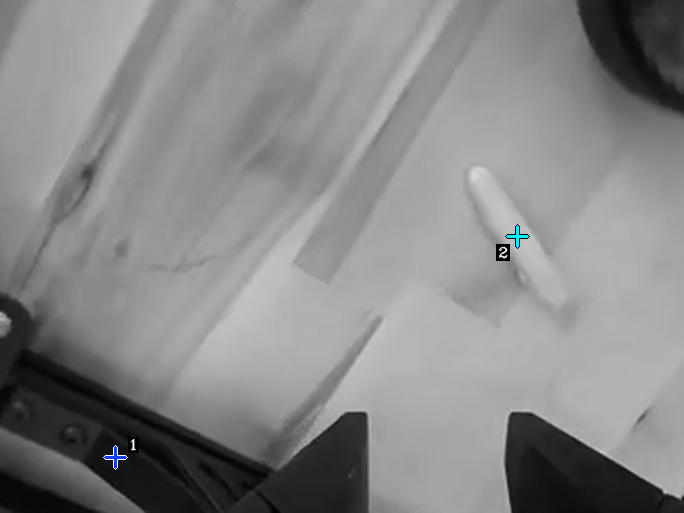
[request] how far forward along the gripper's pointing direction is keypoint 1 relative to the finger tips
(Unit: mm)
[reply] Roughly 112 millimetres.
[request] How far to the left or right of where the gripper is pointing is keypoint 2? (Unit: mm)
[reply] About 40 millimetres to the right, I think.
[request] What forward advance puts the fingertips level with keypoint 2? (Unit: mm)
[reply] Around 152 millimetres forward.
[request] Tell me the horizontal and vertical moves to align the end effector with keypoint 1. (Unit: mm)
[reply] 115 millimetres to the left and 70 millimetres down should do it.
